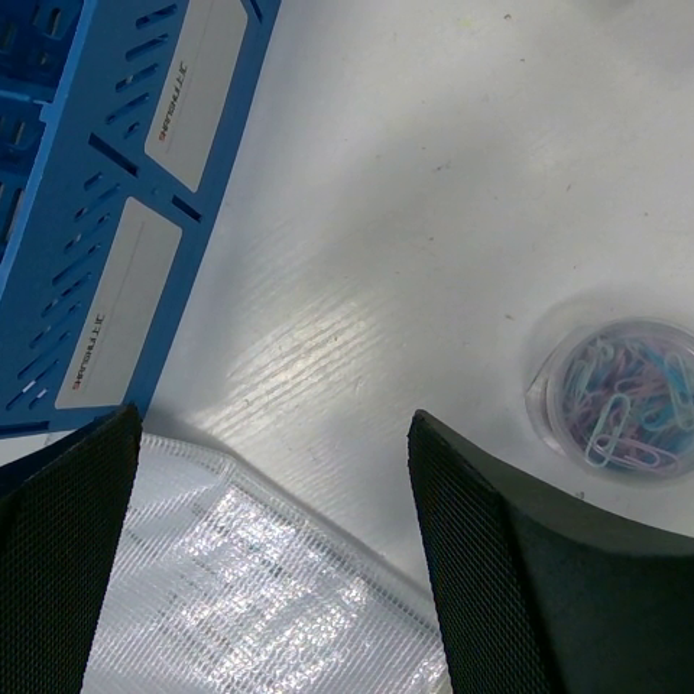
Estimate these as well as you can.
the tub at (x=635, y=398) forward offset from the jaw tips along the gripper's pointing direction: 0.035 meters
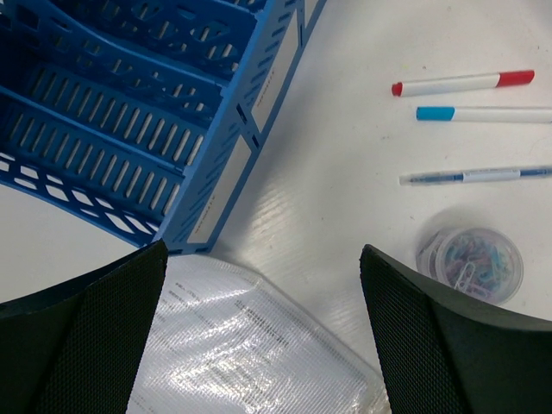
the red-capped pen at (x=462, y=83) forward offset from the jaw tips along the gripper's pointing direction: 0.204 meters
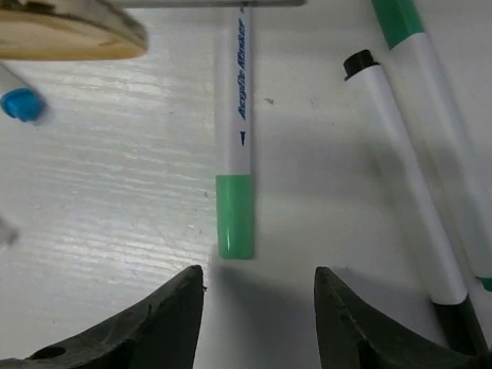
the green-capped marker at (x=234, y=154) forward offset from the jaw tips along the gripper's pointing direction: 0.039 meters
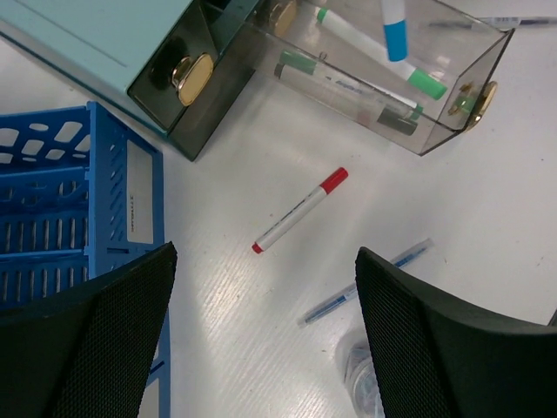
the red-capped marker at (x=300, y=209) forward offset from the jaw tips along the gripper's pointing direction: 0.140 meters
